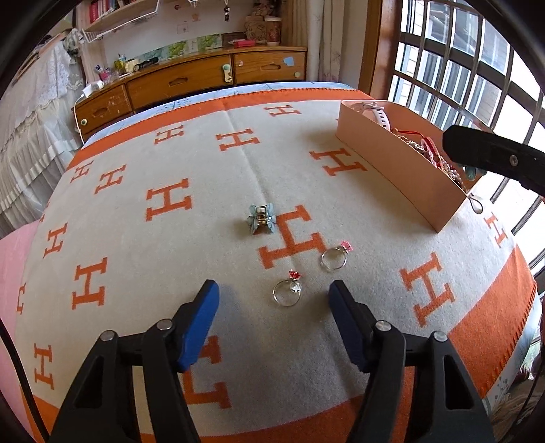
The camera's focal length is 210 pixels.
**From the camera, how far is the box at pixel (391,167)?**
Depth: 17.6 cm.

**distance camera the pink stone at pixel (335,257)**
About 13.6 cm.

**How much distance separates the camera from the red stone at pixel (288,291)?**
12.4 cm or so.

